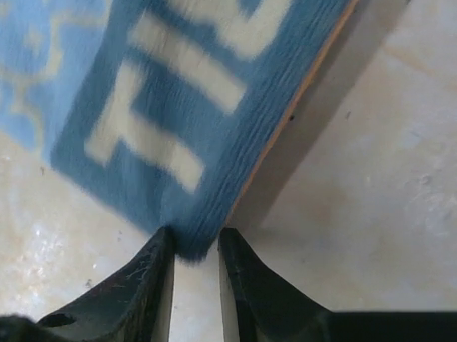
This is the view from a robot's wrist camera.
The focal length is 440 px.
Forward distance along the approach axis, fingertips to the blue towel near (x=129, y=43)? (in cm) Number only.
4.3
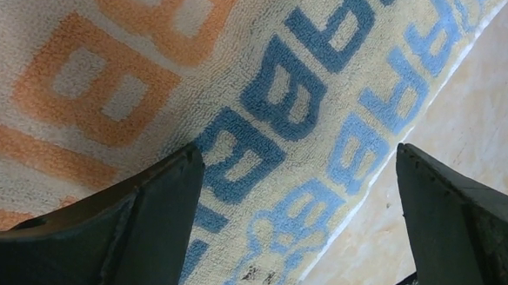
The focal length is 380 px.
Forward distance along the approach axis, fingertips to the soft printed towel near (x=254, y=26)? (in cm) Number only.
3.9
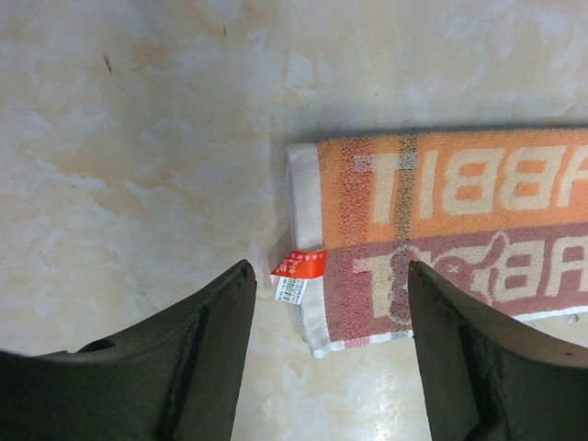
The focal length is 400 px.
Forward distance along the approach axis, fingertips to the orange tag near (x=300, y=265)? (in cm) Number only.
3.7
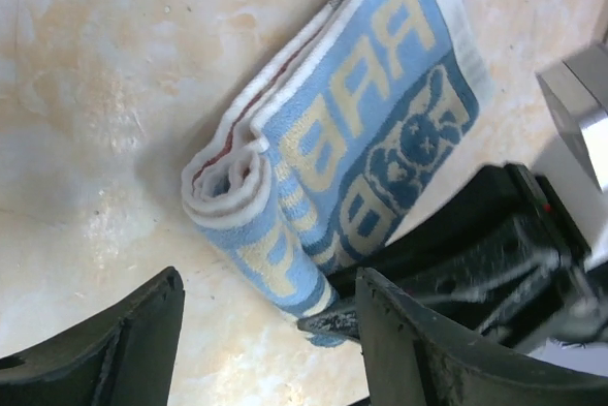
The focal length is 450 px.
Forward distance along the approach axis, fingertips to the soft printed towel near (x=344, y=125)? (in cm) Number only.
10.3
